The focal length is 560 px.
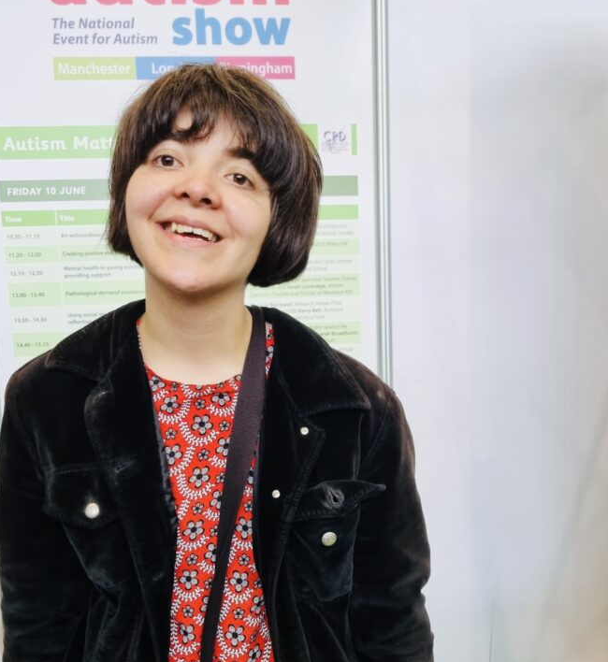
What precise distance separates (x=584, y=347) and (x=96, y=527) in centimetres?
134

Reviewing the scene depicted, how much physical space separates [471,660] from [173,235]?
1556 millimetres

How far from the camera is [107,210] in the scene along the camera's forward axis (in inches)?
58.9

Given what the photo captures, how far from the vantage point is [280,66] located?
1.49m

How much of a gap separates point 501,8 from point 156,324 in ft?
4.19

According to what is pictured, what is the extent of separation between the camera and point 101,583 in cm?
77

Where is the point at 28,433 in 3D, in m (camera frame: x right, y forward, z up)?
(-0.38, 0.77, -0.14)

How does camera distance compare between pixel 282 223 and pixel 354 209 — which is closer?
pixel 282 223

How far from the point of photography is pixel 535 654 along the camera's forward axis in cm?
163

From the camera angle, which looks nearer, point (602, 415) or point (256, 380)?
point (256, 380)

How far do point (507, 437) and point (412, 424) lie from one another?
27cm

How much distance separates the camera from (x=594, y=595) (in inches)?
63.6

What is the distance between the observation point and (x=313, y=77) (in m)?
1.50

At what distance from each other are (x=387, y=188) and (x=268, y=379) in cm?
86

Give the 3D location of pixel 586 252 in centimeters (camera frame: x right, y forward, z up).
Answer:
(75, 152, 21)

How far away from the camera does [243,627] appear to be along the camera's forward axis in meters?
0.80

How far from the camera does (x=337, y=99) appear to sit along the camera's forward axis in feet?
4.94

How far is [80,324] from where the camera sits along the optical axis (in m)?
1.53

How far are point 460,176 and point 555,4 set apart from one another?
1.58ft

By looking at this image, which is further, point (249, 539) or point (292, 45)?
point (292, 45)

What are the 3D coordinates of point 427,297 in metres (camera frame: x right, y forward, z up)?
(0.34, 1.55, 0.09)
